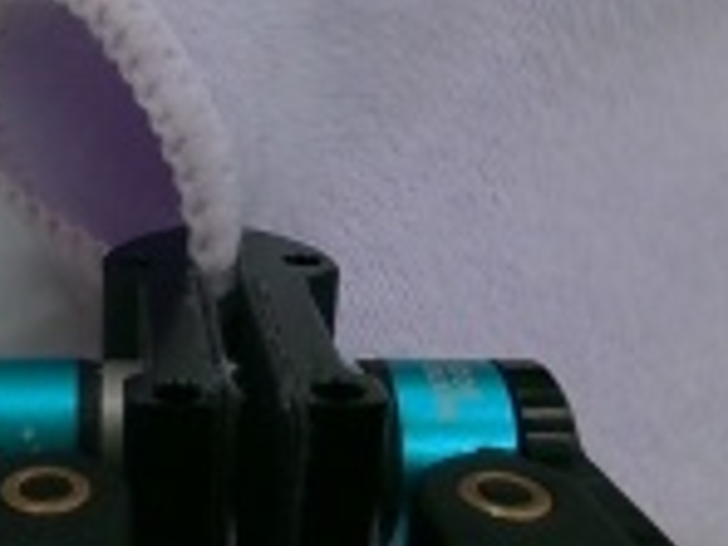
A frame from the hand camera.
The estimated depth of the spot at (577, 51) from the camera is 17.5 centimeters.
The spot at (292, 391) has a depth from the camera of 7.8 centimeters.
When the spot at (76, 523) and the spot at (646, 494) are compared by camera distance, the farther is the spot at (646, 494).
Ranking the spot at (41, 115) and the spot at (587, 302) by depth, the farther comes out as the spot at (587, 302).
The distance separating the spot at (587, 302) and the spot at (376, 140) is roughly 3.3 centimeters.
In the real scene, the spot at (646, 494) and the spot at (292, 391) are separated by 6.0 centimeters, point to point.
